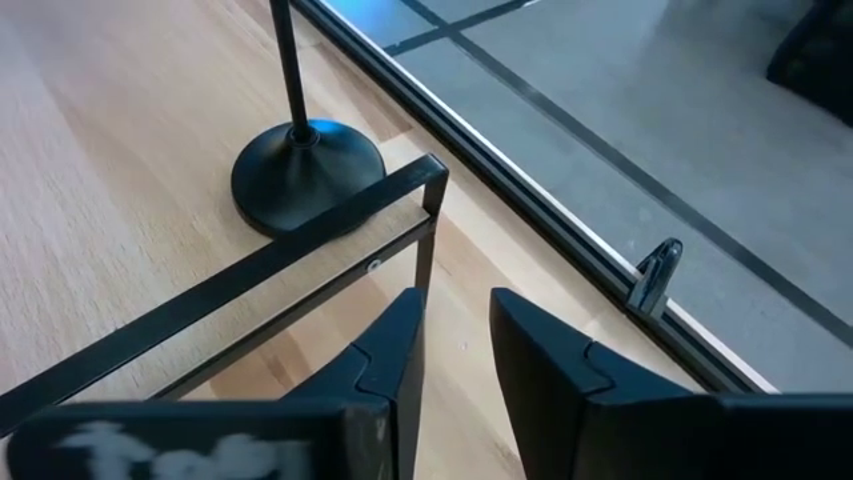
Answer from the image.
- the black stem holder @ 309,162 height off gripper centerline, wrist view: Up by 2.2 centimeters.
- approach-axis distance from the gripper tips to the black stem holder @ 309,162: 8.6 centimeters.
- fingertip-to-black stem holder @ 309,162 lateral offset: Left by 5.9 centimeters.
